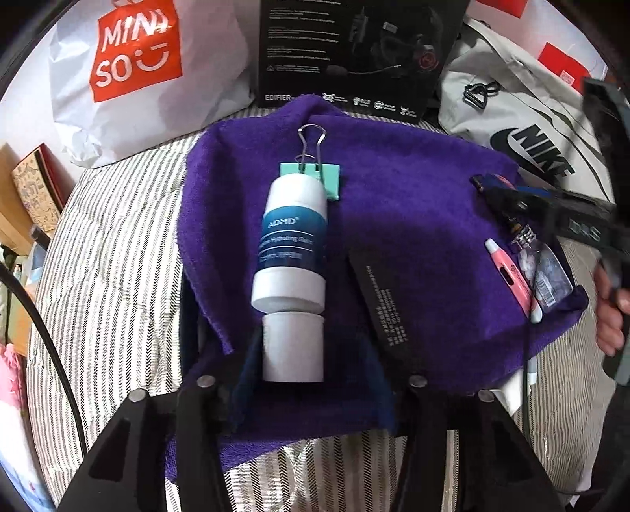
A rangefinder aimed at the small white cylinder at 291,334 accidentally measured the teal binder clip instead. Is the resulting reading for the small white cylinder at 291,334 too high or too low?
Too high

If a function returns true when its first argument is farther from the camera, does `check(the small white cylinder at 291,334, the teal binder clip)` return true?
No

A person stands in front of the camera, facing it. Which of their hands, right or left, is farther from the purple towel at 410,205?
Right

